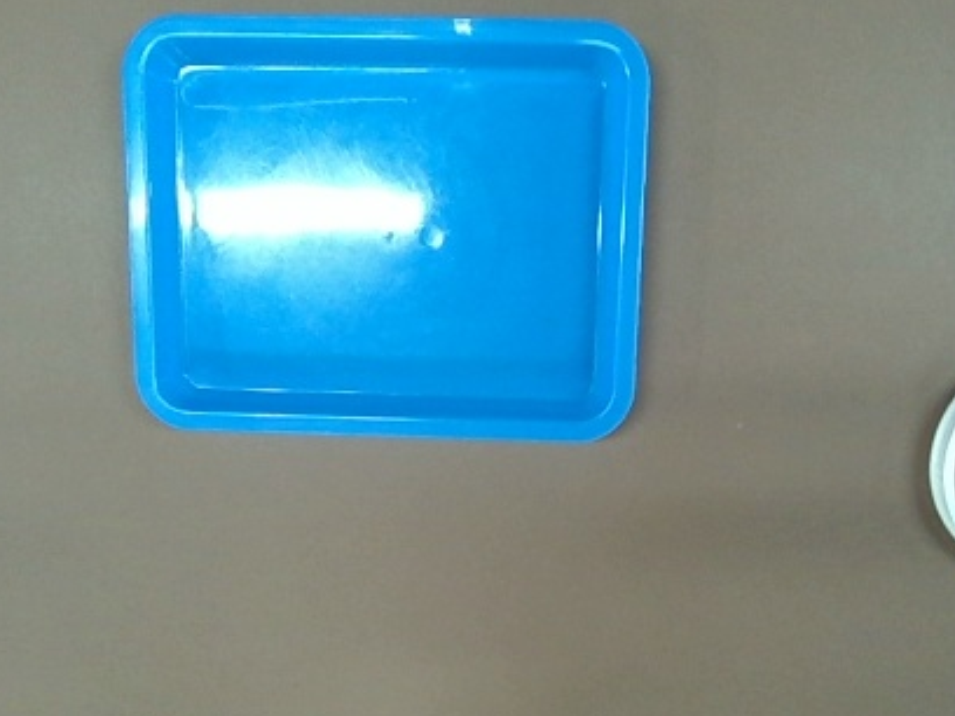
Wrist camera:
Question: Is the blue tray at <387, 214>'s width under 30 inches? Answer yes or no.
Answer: Yes.

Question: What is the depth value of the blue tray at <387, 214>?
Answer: 61 centimeters.

